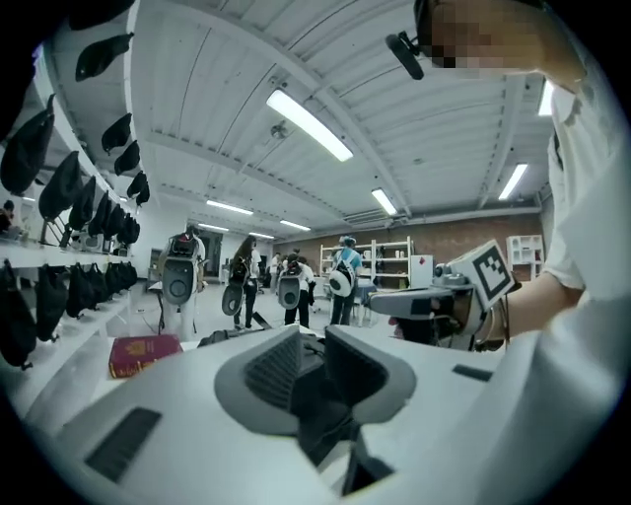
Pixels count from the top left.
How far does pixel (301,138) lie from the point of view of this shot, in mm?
Close to 1848 millimeters.
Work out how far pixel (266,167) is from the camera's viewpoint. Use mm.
Roughly 2520 millimeters.
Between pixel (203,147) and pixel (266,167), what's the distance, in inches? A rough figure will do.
Close to 46 inches.
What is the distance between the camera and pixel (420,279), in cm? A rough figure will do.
It's roughly 314 centimeters from the lens.
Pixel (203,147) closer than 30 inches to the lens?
No.
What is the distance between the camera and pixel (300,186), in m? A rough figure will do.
3.22 meters.
